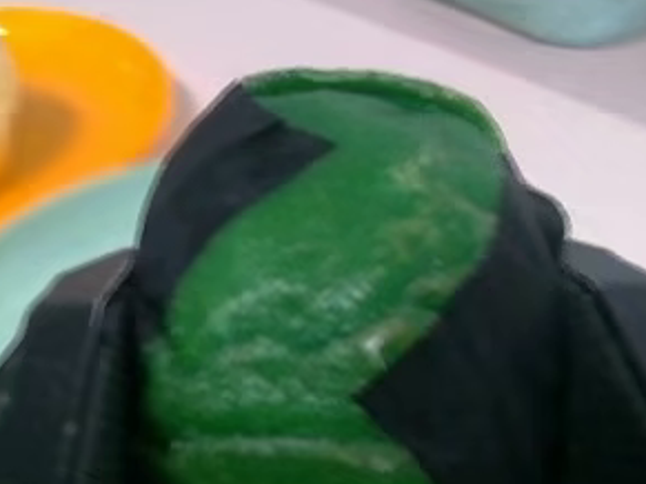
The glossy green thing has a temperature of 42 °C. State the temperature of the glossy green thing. 42 °C
How far off is the surface at (431, 207) from whoever took this picture in inches? Roughly is fine. Tell me briefly. The surface at (431, 207) is at a depth of 3 in.
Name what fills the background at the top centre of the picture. a pale tabletop
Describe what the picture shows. A blurry close-up shows a glossy green surface framed by black material, with an orange plate and teal items on a pale table behind it.
distance camera the point @ (331, 378)
Use inches. Roughly is fine. Tell me briefly. The depth of the point @ (331, 378) is 3 in.
What's the camera depth reading for the surface at (347, 212) in inches? Roughly is fine. Use a full sentence. Measured from the camera, the surface at (347, 212) is 3 in away.
Order the surface at (43, 158) and the surface at (471, 229) by distance to the camera: which is closest? Use a full sentence. Measured from the camera, the closer of the surface at (43, 158) and the surface at (471, 229) is the surface at (471, 229).
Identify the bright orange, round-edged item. a plate
